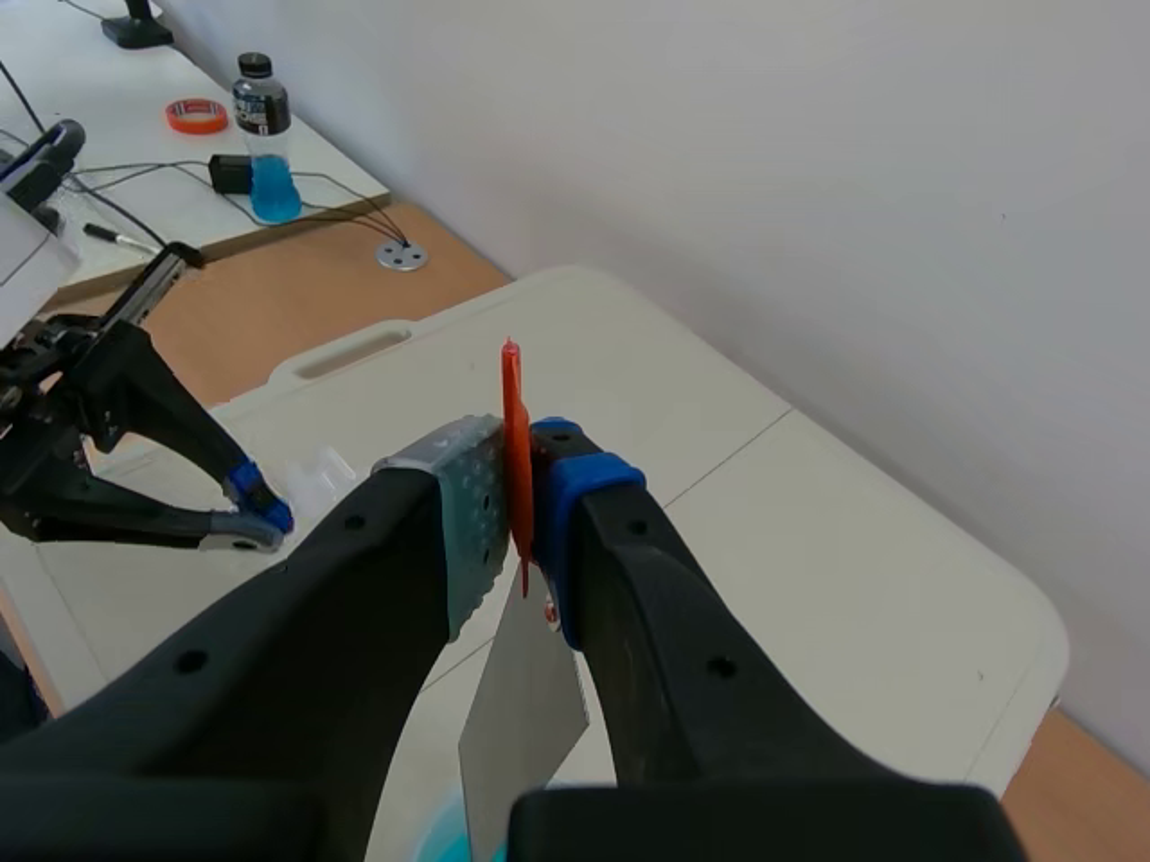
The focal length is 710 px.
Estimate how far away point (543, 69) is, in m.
0.807
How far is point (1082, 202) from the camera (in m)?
0.503
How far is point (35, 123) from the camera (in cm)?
108.2
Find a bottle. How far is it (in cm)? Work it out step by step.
Pixel: (261, 97)
Opposite edges: (251, 52), (282, 221)
Apparent size = √((282 - 251)² + (221 - 52)²) = 172 px
Real size ≈ 23.0 cm
Depth = focal length · real size / apparent size = 710 · 23.0 / 172 = 94.9 cm
